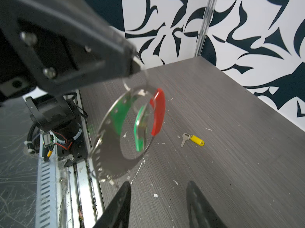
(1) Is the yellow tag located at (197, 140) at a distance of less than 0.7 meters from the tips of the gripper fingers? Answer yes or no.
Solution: Yes.
